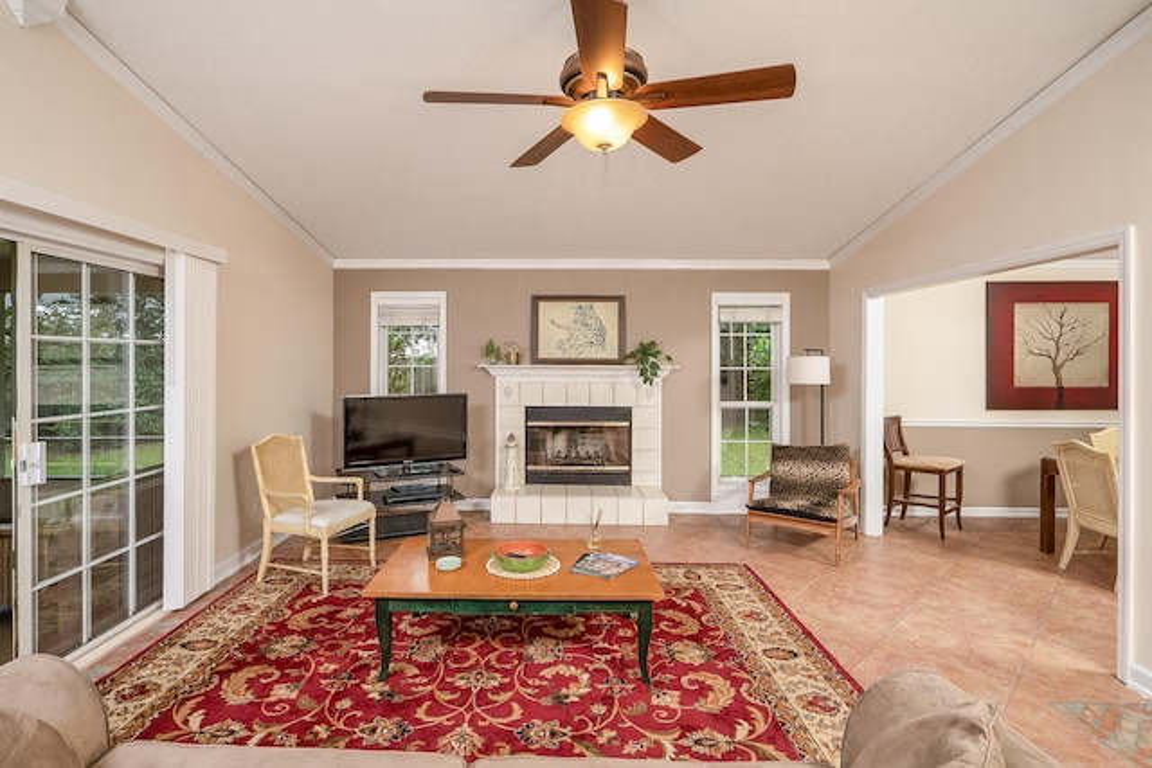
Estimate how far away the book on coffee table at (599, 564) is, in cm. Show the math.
Edge pixels: (569, 571), (638, 562)
Real size ~ 36.2 cm
Size in the image = sqrt((638 - 569)**2 + (571 - 562)**2) = 70 px
Focal length ~ 540 px
Distance from the camera = focal length * real size / size in the image = 540 * 36.2 / 70 = 279.3 cm
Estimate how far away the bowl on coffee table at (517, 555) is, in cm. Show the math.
Edge pixels: (492, 556), (550, 556)
Real size ~ 29.9 cm
Size in the image = 550 - 492 = 58 px
Distance from the camera = focal length * real size / size in the image = 540 * 29.9 / 58 = 278.4 cm
